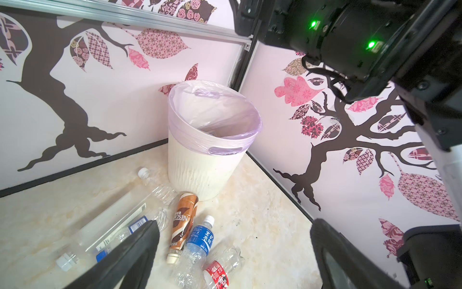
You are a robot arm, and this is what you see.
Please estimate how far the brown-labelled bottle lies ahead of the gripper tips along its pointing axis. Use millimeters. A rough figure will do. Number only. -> 242
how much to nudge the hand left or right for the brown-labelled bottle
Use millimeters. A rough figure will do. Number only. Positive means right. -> -134
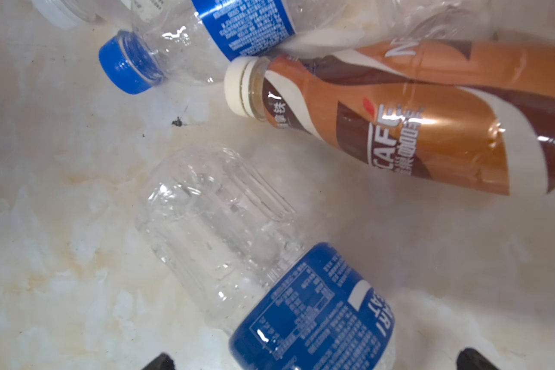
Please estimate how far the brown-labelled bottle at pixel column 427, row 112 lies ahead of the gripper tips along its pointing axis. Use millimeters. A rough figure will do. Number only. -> 53
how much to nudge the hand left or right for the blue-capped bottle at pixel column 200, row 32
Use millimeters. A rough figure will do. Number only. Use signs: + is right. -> -58
